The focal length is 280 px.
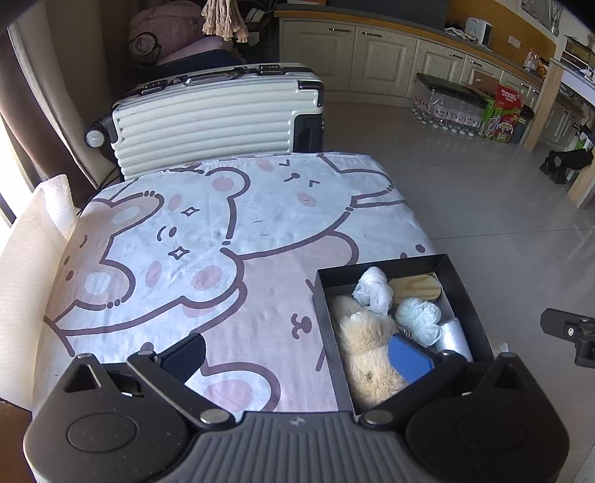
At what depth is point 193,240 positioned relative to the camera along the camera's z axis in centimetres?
44.9

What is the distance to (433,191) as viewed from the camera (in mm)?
846

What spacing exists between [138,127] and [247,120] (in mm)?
242

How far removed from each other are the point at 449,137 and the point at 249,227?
125.7cm

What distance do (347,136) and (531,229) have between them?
2.796 ft

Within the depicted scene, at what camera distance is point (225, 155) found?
582 millimetres

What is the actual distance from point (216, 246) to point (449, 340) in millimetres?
378

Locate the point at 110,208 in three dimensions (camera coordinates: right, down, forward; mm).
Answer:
(-414, -140, 505)

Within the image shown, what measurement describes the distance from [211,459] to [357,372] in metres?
0.242

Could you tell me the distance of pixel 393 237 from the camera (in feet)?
1.536

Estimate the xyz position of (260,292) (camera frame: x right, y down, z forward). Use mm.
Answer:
(-52, 31, 393)

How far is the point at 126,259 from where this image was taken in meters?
0.425

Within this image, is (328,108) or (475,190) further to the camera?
(328,108)

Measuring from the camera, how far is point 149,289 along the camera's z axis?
1.280 ft

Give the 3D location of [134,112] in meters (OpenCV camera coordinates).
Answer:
(-0.335, -0.329, 0.433)

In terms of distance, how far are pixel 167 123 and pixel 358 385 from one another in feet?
1.924

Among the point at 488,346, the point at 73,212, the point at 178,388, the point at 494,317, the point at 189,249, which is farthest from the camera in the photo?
the point at 494,317

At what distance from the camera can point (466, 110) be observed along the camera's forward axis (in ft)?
3.498

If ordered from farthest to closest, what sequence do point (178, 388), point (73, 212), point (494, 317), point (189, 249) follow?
point (494, 317)
point (73, 212)
point (189, 249)
point (178, 388)

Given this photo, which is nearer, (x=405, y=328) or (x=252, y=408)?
(x=252, y=408)

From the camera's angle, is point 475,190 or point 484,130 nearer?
point 475,190

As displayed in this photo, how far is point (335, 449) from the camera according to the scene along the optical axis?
50 millimetres

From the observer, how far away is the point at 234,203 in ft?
1.655
